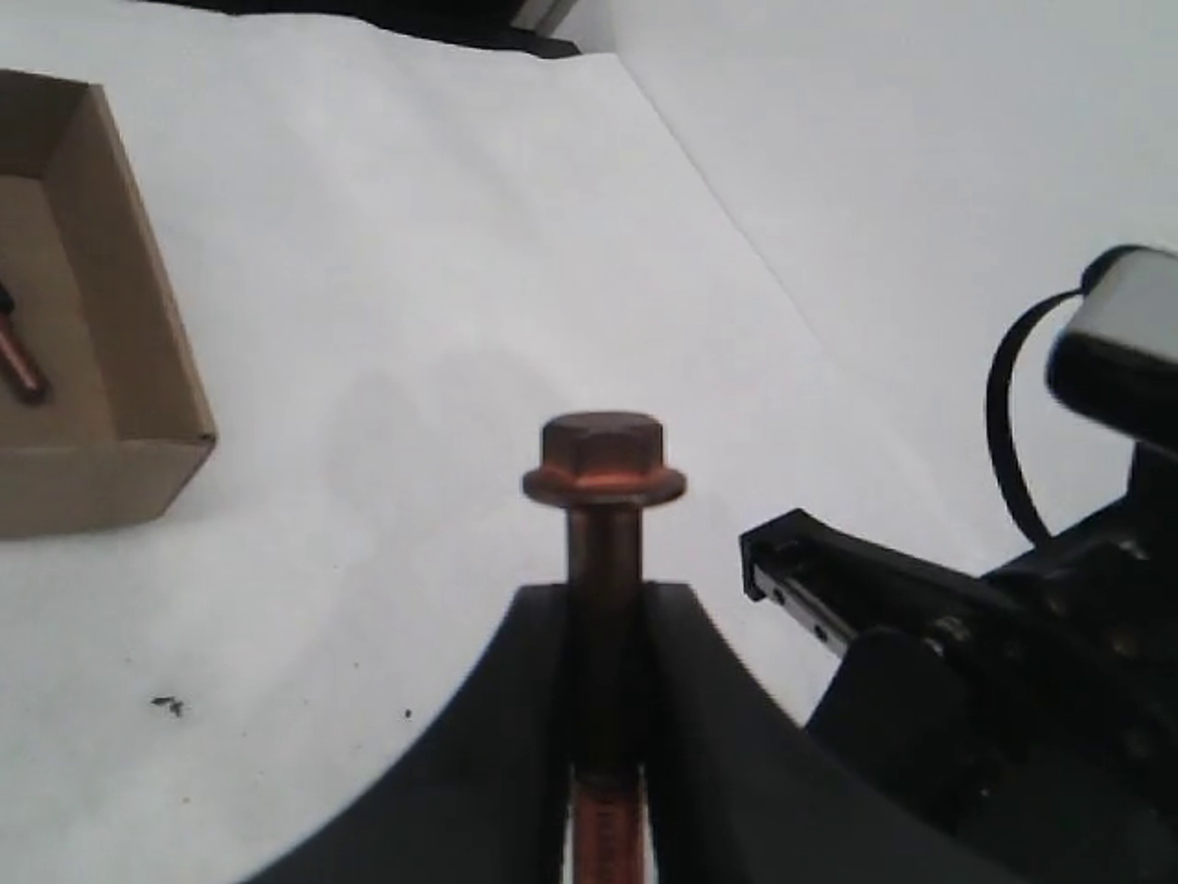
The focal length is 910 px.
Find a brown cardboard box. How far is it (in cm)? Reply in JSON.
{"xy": [100, 455], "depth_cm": 24.5}
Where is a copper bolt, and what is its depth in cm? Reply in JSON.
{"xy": [602, 470], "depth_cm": 10.3}
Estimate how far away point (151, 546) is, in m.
0.290
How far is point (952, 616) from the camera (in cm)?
18.4
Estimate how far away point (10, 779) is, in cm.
23.2
